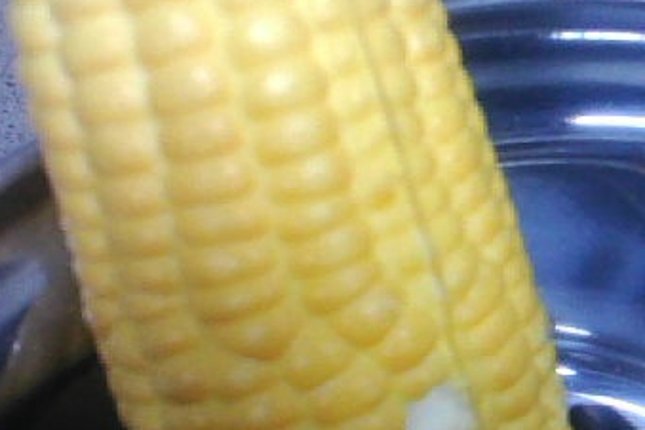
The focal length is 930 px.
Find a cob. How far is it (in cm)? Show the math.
Pixel: (314, 312)
Edges: (96, 336), (511, 208)
Apparent size = √((511 − 96)² + (336 − 208)²) = 434 px
Physical size ≈ 4.2 cm
Depth = focal length × physical size / apparent size = 930 × 4.2 / 434 = 9.0 cm
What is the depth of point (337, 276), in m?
0.084
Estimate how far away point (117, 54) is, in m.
0.080
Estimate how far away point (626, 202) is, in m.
0.160
